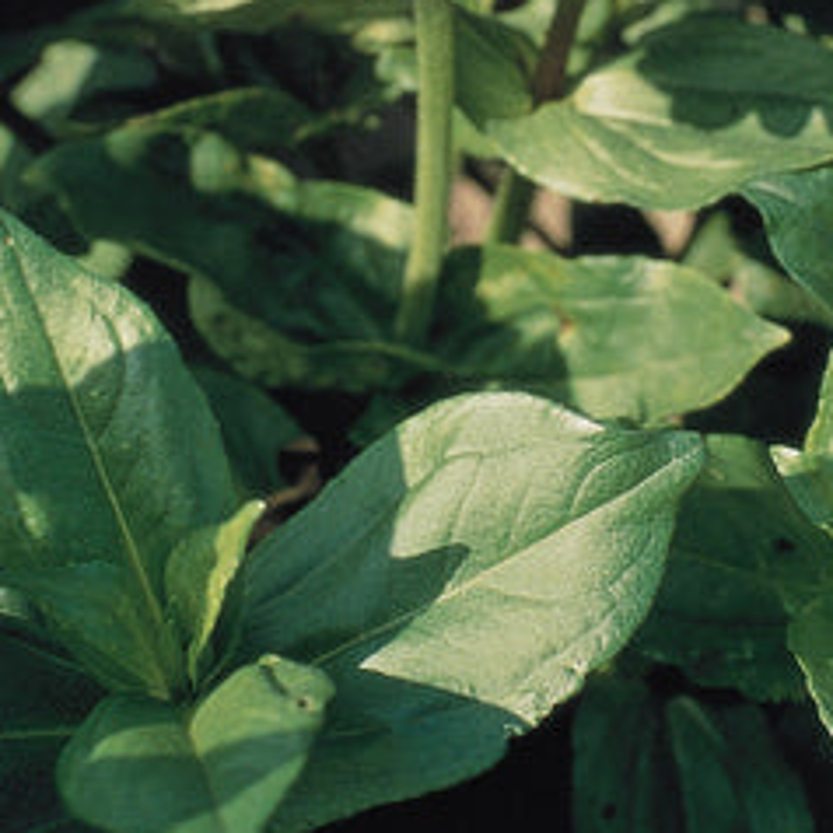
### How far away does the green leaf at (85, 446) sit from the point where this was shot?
0.353m.

